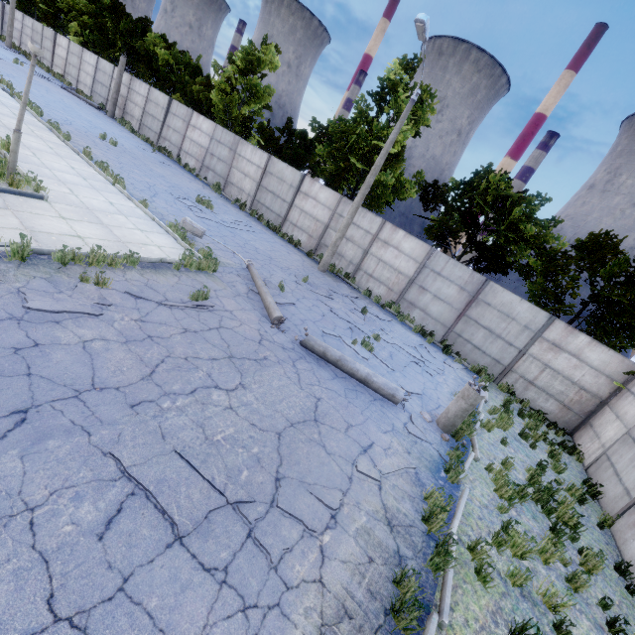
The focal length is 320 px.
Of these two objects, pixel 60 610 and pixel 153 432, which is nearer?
pixel 60 610

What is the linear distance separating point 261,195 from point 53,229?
14.3 m

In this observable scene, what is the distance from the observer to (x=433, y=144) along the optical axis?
3068 inches

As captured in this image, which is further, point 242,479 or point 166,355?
point 166,355

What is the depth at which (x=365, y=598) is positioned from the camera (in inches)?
151

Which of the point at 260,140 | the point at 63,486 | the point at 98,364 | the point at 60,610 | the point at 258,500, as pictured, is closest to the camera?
the point at 60,610

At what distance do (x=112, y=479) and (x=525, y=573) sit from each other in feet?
20.4

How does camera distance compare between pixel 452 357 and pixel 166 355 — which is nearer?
pixel 166 355

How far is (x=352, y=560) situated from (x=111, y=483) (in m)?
3.12

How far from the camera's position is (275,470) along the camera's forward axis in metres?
4.76

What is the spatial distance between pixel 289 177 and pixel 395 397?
15632mm

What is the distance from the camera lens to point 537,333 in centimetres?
1348

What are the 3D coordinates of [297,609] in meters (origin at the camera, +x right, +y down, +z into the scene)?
(-0.22, 3.12, 3.39)

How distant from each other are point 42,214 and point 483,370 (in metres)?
16.2

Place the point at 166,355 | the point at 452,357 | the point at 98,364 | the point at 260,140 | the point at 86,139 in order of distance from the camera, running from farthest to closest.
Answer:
the point at 260,140 → the point at 86,139 → the point at 452,357 → the point at 166,355 → the point at 98,364

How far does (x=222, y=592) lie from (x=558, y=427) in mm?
15187

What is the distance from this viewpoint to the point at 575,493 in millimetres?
8523

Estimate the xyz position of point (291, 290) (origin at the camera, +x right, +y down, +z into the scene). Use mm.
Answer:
(-988, -1025, 11930)

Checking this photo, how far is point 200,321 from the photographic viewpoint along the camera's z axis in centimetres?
718

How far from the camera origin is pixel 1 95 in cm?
1566

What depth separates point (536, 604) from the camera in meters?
4.98

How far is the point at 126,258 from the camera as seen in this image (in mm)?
7746

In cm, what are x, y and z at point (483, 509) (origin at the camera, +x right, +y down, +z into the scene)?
(333, 385, 636)
